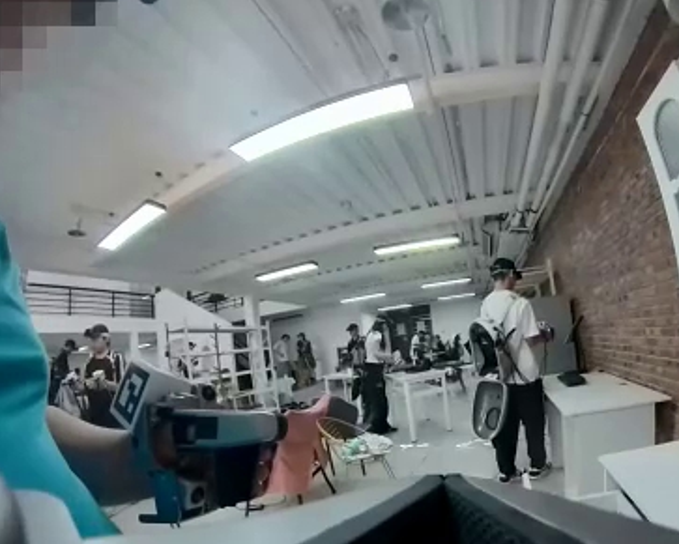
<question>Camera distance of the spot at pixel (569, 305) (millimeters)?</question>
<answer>About 2154 mm</answer>
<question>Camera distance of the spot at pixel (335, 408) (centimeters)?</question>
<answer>About 213.7 cm</answer>
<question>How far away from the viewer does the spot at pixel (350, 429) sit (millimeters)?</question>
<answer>About 2028 mm</answer>
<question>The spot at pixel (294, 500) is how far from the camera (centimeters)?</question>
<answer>About 172.4 cm</answer>
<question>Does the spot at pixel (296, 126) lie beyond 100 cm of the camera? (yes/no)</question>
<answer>Yes</answer>
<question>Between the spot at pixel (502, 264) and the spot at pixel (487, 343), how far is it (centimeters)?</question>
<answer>About 61.3 cm</answer>
